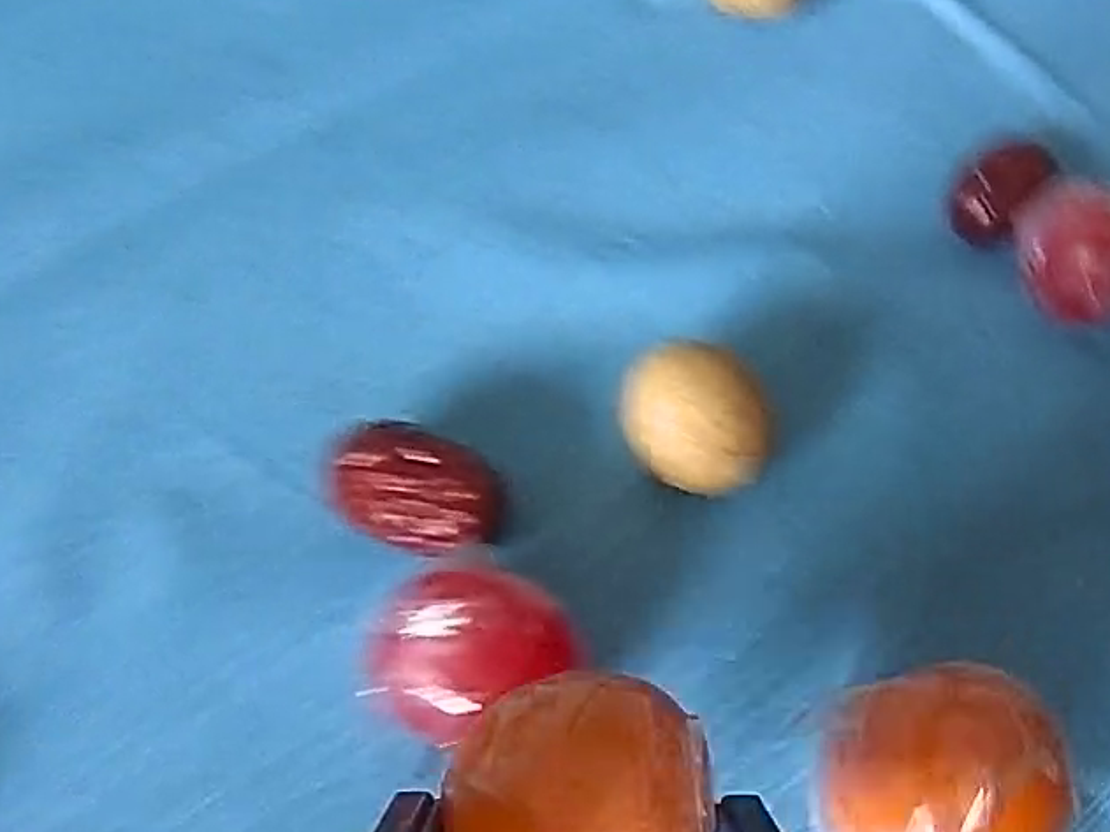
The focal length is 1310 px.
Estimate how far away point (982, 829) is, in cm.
17.7
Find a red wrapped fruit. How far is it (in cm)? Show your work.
Location: (470, 649)
Opposite edges: (376, 697), (545, 593)
Apparent size = √((545 − 376)² + (697 − 593)²) = 198 px
Actual size ≈ 3.1 cm
Depth = focal length × actual size / apparent size = 1310 × 3.1 / 198 = 20.5 cm
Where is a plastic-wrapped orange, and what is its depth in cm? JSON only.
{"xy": [579, 831], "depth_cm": 13.4}
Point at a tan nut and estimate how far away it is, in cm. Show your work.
Location: (693, 417)
Opposite edges: (663, 343), (727, 494)
Apparent size = √((727 − 663)² + (494 − 343)²) = 164 px
Actual size ≈ 2.9 cm
Depth = focal length × actual size / apparent size = 1310 × 2.9 / 164 = 23.2 cm
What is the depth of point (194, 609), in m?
0.225
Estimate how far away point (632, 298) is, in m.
0.266
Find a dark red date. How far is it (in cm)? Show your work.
Location: (417, 488)
Opposite edges: (330, 458), (506, 521)
Apparent size = √((506 − 330)² + (521 − 458)²) = 187 px
Actual size ≈ 3.3 cm
Depth = focal length × actual size / apparent size = 1310 × 3.3 / 187 = 23.1 cm
